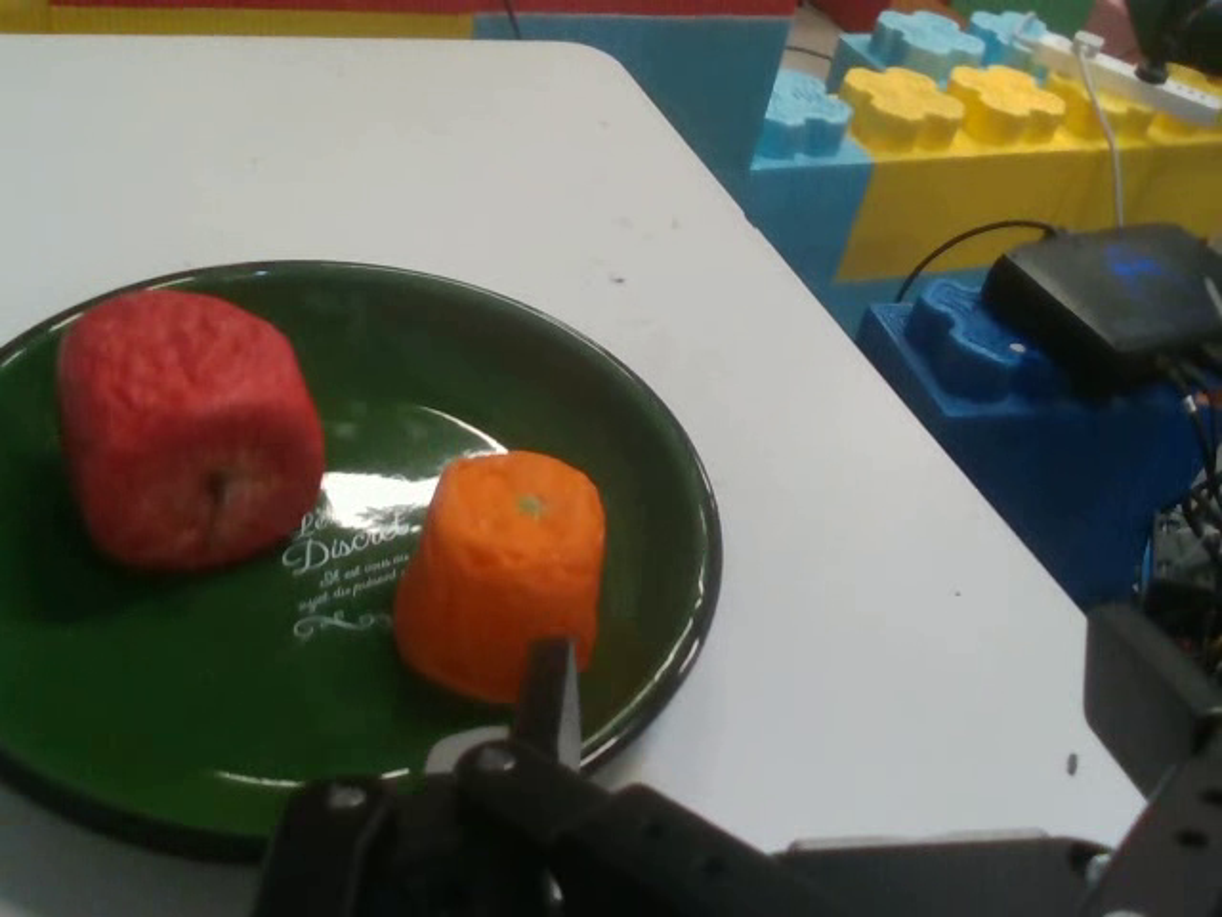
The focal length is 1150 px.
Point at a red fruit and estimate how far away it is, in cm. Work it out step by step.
Location: (184, 430)
Endpoints: (179, 291), (204, 569)
Size in the image = sqrt((204 - 179)^2 + (569 - 291)^2) = 279 px
True size ≈ 7.8 cm
Depth = focal length * true size / size in the image = 1150 * 7.8 / 279 = 32.2 cm
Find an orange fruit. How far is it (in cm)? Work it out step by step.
Location: (506, 570)
Endpoints: (486, 702), (516, 451)
Size in the image = sqrt((516 - 486)^2 + (702 - 451)^2) = 253 px
True size ≈ 6.9 cm
Depth = focal length * true size / size in the image = 1150 * 6.9 / 253 = 31.4 cm
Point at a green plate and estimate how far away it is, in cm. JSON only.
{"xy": [480, 352], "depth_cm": 40.7}
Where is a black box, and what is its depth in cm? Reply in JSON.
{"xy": [1117, 287], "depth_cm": 93.9}
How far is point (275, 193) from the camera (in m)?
0.498
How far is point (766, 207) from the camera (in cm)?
118.6
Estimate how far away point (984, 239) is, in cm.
134.7
